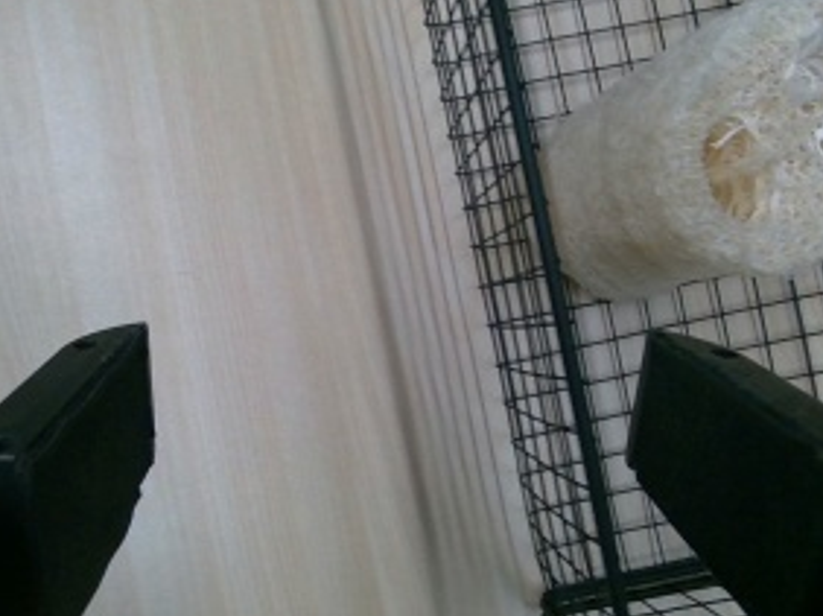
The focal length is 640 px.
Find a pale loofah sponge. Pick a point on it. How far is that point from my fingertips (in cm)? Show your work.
Where the fingertips would meet: pixel (378, 349), depth ≈ 11.2 cm
Pale loofah sponge: pixel (728, 170), depth ≈ 14.1 cm
Forward = object depth - fingertip depth = 14.1 - 11.2 = 2.9 cm
Right of the fingertips ≈ 8.1 cm
Down from the fingertips ≈ -3.8 cm
Straight-line distance = sqrt(forward^2 + right^2 + down^2) = sqrt(2.9^2 + 8.1^2 + (-3.8)^2) = 9.4 cm
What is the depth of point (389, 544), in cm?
21.6
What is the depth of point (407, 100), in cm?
22.1
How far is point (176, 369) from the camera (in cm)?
21.8
